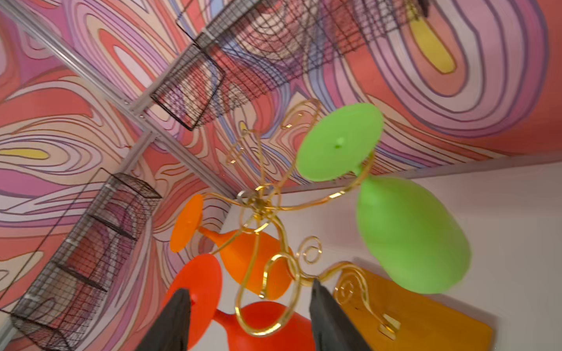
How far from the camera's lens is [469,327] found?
15.62 inches

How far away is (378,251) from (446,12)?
32.4 cm

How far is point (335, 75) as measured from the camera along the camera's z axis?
50.1 cm

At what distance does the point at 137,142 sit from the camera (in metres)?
0.77

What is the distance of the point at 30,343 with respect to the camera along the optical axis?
0.57 meters

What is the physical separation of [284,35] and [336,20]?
94 millimetres

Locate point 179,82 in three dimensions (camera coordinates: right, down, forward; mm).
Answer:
(-266, -226, 641)

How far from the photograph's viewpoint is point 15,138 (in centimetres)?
56.8

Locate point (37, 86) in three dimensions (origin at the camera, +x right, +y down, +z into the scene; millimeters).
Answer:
(-647, -220, 606)

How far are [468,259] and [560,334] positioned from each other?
19.6cm

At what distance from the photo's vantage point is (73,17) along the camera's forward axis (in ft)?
1.86

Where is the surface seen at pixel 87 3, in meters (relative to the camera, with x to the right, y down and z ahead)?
(-0.448, -0.370, 0.526)

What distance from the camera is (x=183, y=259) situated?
34.25 inches

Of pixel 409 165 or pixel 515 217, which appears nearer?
pixel 515 217

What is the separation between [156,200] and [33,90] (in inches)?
17.07

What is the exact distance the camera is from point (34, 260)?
583 millimetres

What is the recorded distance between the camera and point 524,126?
18.30 inches

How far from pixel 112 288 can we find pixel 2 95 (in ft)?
1.78

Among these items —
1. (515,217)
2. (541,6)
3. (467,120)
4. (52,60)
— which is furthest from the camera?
(52,60)

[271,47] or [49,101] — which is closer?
[271,47]

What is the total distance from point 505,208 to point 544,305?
0.429 feet

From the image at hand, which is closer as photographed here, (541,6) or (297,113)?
(541,6)

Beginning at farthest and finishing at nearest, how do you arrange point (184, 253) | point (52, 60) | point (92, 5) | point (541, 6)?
point (184, 253), point (52, 60), point (92, 5), point (541, 6)
